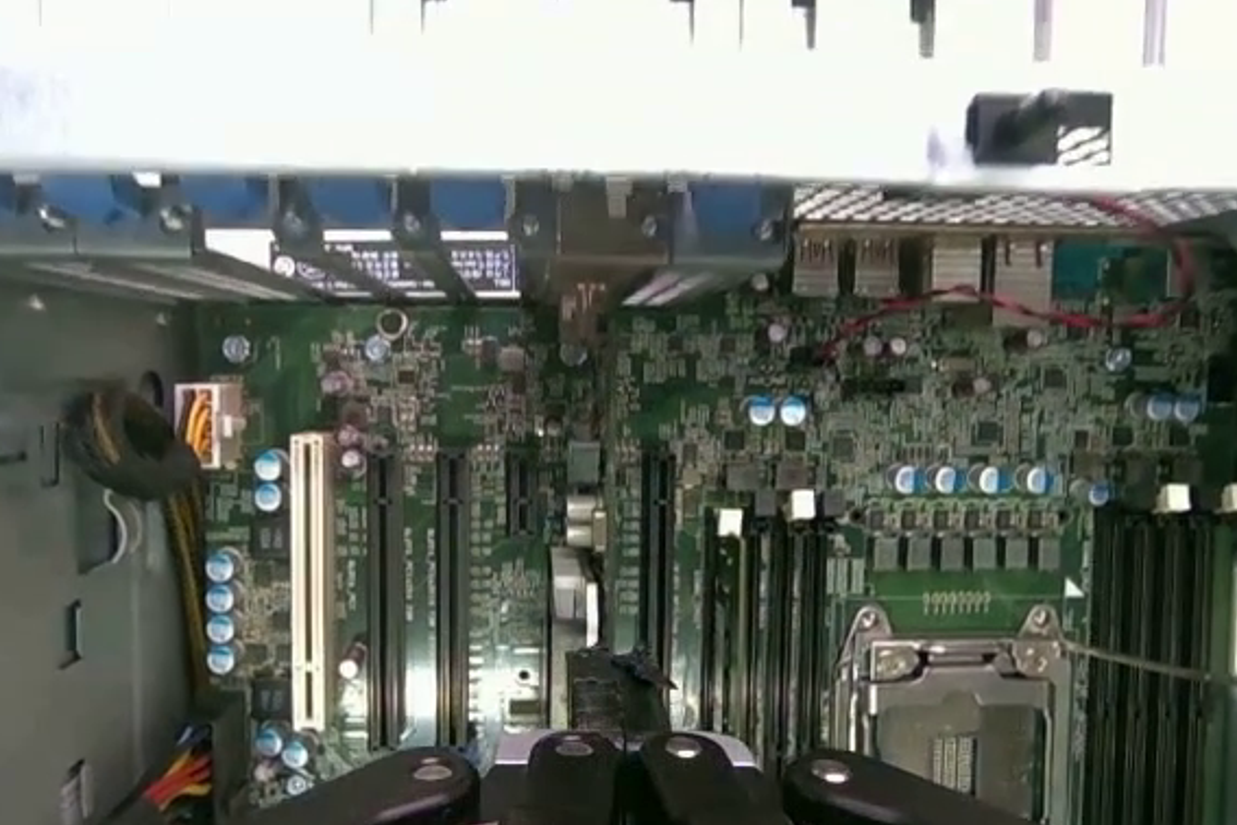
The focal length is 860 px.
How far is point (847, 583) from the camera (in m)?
0.264
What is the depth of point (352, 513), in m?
0.256
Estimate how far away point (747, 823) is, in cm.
8.8
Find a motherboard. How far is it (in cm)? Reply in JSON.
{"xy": [891, 531], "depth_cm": 26.4}
